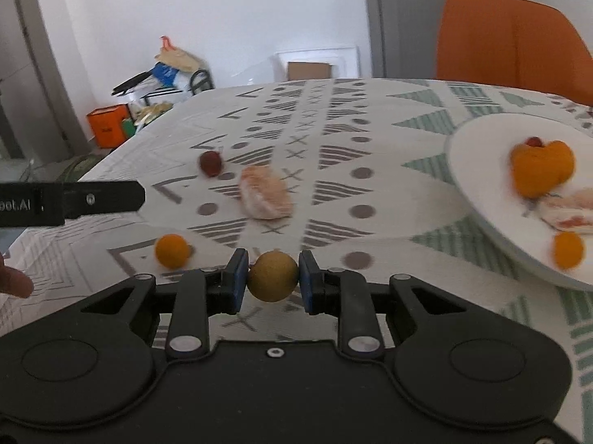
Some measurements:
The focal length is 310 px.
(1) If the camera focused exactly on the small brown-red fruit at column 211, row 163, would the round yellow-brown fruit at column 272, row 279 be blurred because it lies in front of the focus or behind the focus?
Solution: In front of the focus.
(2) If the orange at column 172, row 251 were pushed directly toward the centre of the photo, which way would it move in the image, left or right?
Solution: Right.
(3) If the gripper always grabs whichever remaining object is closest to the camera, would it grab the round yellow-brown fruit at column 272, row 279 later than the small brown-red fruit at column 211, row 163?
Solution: No.
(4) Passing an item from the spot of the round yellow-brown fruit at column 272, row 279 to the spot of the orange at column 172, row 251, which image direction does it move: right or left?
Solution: Left.
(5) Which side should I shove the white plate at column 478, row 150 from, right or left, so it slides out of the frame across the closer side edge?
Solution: Left.
